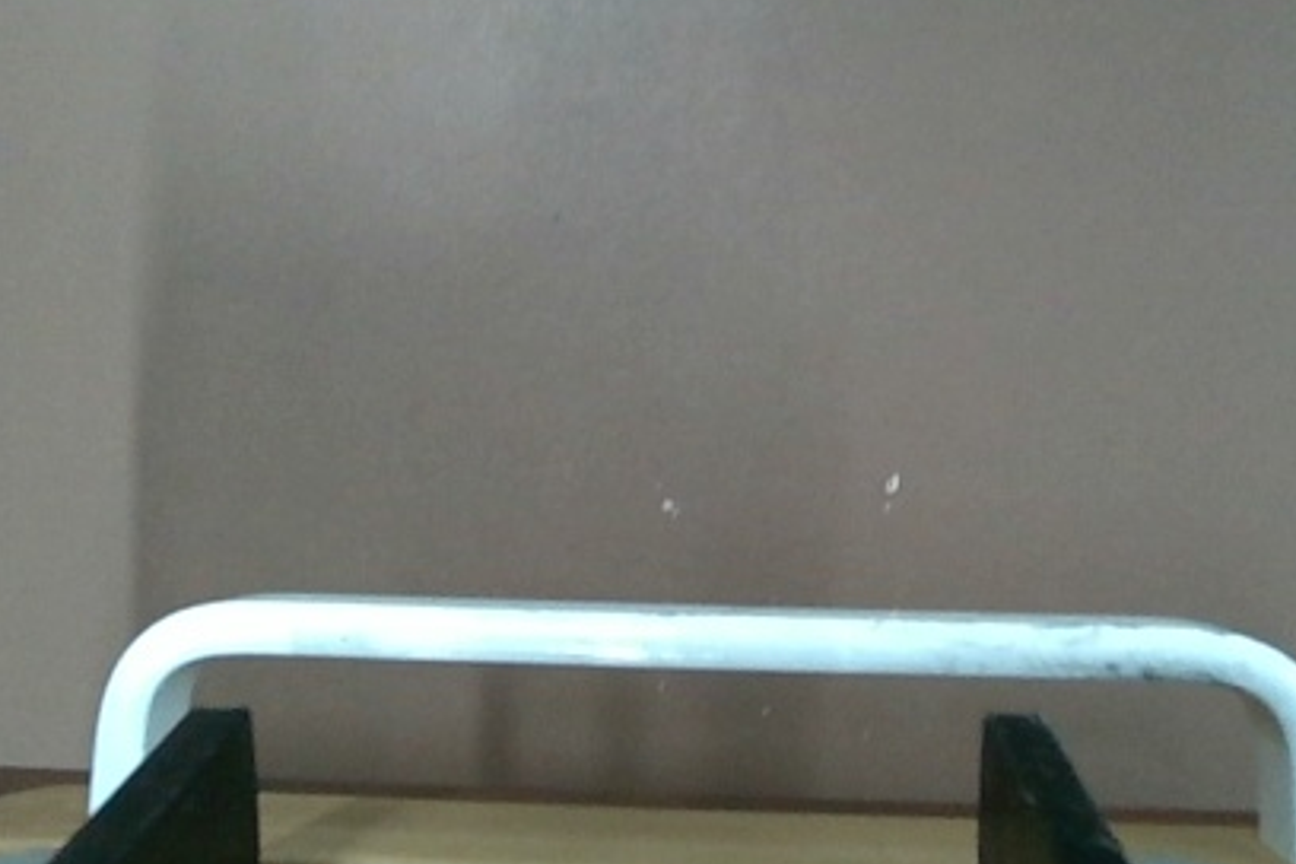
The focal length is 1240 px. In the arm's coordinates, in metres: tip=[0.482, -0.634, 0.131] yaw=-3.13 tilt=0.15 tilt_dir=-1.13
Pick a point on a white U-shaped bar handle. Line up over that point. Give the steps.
White U-shaped bar handle: pixel (1291, 795)
Going straight down, the gripper lands at: (691, 596)
Error right in the image ≈ 0.095 m
Error up in the image ≈ -0.007 m
Image right, in the arm's axes = (cos(yaw), sin(yaw)) = (cos(-3.13), sin(-3.13)) = (-1.000, -0.012)
Image up, in the arm's axes = (-sin(yaw), cos(yaw)) = (0.012, -1.000)
Move = error right × image right + error up × image up = 0.095 × (-1.000, -0.012) + (-0.007) × (0.012, -1.000) = (-0.095, 0.006) m
Target = tip + move = (0.482, -0.634) + (-0.095, 0.006) = (0.387, -0.628) m
Length of the move = √((-0.095)² + 0.006²) = 0.095 m
Lined up to begin with (within 0.02 m)? 0.095 ≥ 0.02, so no
